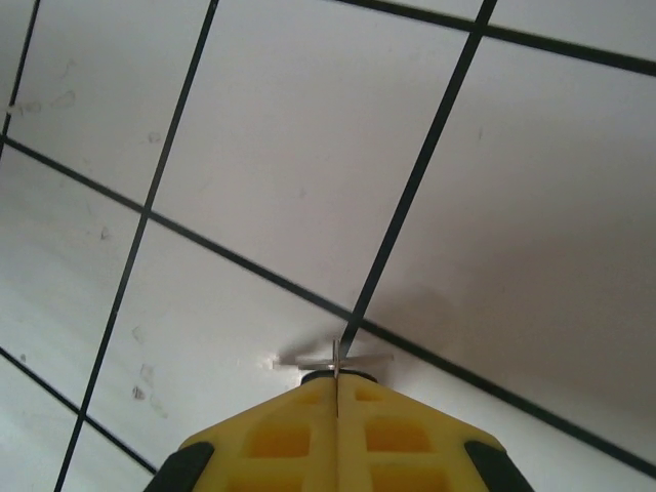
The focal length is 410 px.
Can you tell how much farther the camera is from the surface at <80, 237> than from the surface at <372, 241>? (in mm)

47 millimeters.

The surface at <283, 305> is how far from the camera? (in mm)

148 millimeters from the camera.

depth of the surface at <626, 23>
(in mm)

110 millimeters.

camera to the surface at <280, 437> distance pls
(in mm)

It's roughly 71 millimeters from the lens.

